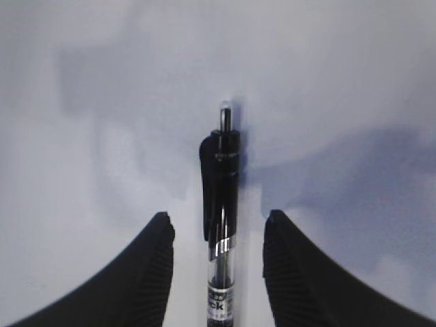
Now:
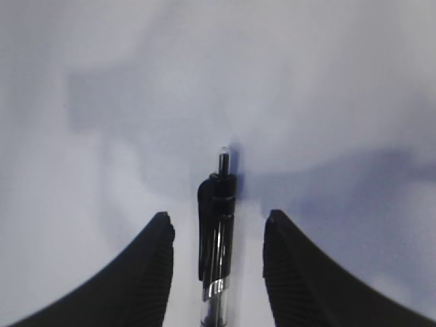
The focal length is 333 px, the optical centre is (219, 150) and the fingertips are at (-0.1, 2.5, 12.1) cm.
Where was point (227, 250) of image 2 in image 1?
[232, 209]
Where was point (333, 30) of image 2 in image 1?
out of view
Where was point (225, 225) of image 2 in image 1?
[230, 185]
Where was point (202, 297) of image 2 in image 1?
[209, 257]
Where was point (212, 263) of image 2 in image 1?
[217, 223]
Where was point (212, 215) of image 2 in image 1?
[215, 174]
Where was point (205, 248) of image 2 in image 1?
[209, 208]
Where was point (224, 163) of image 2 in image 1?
[226, 118]
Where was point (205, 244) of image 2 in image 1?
[209, 204]
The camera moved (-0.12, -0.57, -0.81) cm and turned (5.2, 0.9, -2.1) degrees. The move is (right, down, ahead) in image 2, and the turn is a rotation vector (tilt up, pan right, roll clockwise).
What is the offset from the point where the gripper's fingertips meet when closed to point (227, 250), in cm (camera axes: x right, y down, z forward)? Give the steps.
In image 1: (232, 209)
Lens distortion: small
Without the rotation = (232, 209) rotated by (-5.2, -0.9, 2.1) degrees = (224, 241)
Shift in y = 241 − 250 = -9 px, too small to triangulate
Estimated depth ≈ 13.8 cm
Right of the camera = (x − centre x) × depth ÷ focal length = (227 − 219) × 13.8 ÷ 333 = 0.3 cm
Down from the camera = (y − centre y) × depth ÷ focal length = (250 − 150) × 13.8 ÷ 333 = 4.1 cm
From the fingertips = (right, down, depth) − fingertips = (0.3, 4.1, 13.8) − (-0.1, 2.5, 12.1) = (0.4, 1.6, 1.7) cm
Between the fingers? no
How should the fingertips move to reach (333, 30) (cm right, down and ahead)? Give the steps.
In image 1: out of view, so can't triangulate
Estimated depth ≈ 12.3 cm
Right of the camera = (x − centre x) × depth ÷ focal length = (333 − 219) × 12.3 ÷ 333 = 4.2 cm
Down from the camera = (y − centre y) × depth ÷ focal length = (30 − 150) × 12.3 ÷ 333 = -4.4 cm
From the fingertips = (right, down, depth) − fingertips = (4.2, -4.4, 12.3) − (-0.1, 2.5, 12.1) = (4.3, -6.9, 0.2) cm
Between the fingers? no
